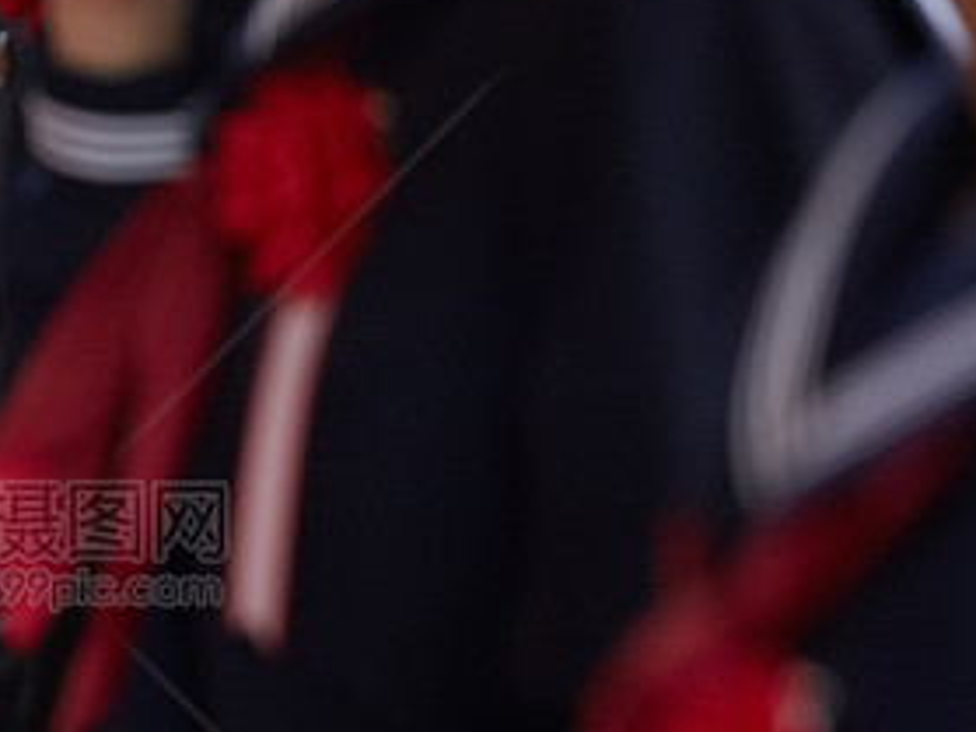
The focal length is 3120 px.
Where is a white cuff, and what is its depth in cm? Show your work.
Position in the image: (110, 141)
Endpoints: (26, 131), (197, 152)
Size in pixels = √((197 - 26)² + (152 - 131)²) = 172 px
Actual size ≈ 8.0 cm
Depth = focal length · actual size / size in pixels = 3120 · 8.0 / 172 = 145.1 cm
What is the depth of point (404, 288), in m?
1.385
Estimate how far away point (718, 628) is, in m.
1.277
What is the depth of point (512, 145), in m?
1.371
